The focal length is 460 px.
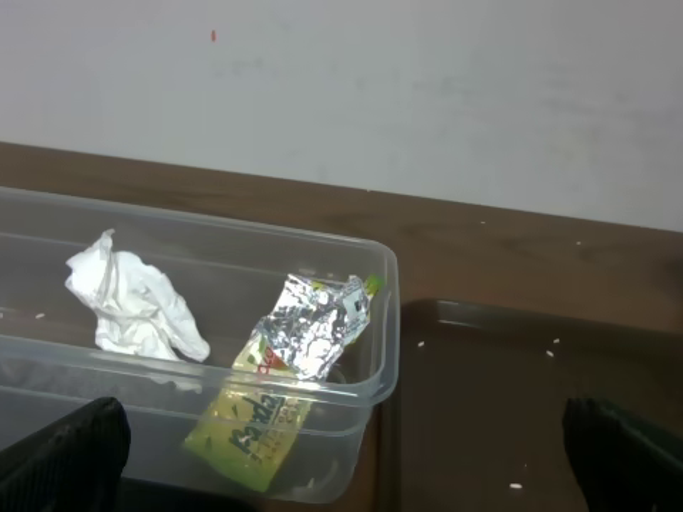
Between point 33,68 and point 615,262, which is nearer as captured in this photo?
point 615,262

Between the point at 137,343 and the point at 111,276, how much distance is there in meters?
0.046

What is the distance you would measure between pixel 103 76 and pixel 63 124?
9.3 cm

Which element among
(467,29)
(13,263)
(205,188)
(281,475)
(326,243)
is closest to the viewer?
(281,475)

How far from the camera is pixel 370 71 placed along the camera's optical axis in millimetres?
543

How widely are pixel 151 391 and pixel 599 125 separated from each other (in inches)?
22.52

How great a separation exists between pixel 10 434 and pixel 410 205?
464 millimetres

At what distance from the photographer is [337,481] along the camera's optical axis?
228 millimetres

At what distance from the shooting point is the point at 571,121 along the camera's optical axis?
55.2 cm

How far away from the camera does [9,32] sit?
0.555m

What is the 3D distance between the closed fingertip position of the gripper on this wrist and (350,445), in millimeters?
125

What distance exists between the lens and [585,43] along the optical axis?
509mm

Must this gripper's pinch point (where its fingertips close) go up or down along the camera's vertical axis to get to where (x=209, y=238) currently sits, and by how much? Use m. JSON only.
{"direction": "up", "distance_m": 0.045}

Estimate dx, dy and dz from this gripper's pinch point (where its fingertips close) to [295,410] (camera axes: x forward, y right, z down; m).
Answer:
(0.099, -0.020, 0.031)

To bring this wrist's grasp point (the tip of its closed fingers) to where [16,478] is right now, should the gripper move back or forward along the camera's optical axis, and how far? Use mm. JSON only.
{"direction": "back", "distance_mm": 31}

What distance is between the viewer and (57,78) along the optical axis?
578 mm

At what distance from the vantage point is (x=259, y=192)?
56.9 centimetres

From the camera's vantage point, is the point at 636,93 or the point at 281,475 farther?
the point at 636,93

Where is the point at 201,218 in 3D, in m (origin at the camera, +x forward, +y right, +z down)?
(0.299, -0.090, -0.024)

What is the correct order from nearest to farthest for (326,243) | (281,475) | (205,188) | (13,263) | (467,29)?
(281,475) → (326,243) → (13,263) → (467,29) → (205,188)

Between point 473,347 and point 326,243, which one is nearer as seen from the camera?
point 326,243

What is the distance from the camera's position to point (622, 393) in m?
0.336

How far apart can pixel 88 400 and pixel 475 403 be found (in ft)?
0.768

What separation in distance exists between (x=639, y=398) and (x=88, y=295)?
0.388 metres

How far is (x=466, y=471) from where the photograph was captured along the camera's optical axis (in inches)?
10.53

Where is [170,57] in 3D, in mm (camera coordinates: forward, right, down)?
(554, -205, -238)

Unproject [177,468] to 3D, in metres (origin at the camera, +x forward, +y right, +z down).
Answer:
(0.233, -0.083, 0.107)
